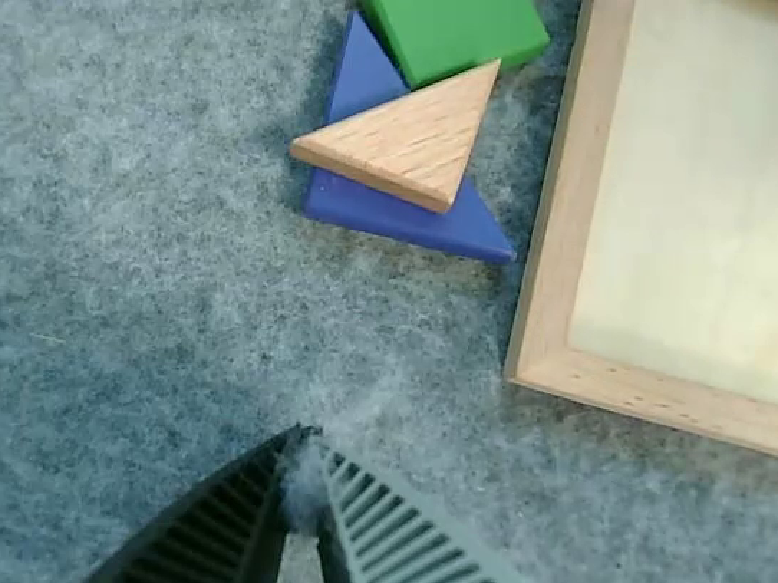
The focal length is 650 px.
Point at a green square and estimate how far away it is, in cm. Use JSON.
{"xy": [455, 33], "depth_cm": 14.5}
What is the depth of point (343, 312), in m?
0.144
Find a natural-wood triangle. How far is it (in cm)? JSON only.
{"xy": [405, 135], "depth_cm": 13.2}
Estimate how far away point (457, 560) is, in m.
0.088
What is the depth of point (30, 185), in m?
0.141
